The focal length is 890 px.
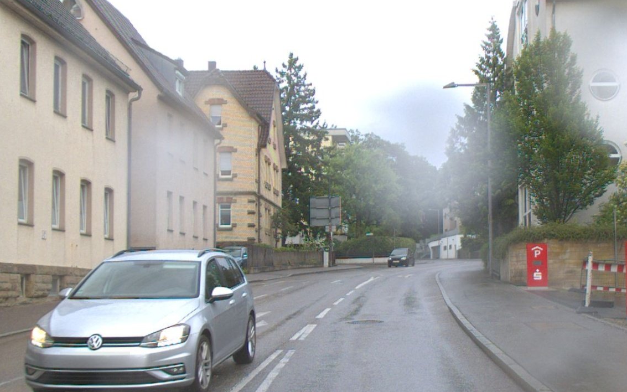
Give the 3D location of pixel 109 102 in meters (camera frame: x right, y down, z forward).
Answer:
(-6.77, -2.95, 30.47)

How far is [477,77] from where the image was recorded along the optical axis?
47.5 m

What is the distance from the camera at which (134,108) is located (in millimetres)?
35364

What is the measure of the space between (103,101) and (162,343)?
69.5 ft

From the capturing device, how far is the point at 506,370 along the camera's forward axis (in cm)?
1056

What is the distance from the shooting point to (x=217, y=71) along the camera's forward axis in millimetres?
58402

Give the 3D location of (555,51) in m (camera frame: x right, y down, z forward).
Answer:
(9.06, -5.15, 33.13)

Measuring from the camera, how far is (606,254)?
29.7 meters

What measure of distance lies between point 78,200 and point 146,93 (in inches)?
374

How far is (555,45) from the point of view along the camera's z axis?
3308 centimetres

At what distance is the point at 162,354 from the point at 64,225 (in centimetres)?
1780

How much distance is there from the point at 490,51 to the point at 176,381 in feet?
136

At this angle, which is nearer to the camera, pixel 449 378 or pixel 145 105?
pixel 449 378

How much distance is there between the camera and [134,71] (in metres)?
35.5

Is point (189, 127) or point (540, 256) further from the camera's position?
point (189, 127)

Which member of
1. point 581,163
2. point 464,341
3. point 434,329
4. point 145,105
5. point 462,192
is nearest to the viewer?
point 464,341

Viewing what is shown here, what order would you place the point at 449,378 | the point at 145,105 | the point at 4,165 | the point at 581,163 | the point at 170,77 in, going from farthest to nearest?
the point at 170,77 > the point at 145,105 > the point at 581,163 > the point at 4,165 > the point at 449,378

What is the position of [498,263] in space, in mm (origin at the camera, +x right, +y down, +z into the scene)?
(8055, 2791, 38315)

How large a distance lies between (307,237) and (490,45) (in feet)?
105

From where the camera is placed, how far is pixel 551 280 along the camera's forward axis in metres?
29.9

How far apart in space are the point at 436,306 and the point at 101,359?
558 inches

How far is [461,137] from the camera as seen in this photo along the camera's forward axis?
47.7 m

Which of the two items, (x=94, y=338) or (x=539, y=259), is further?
(x=539, y=259)
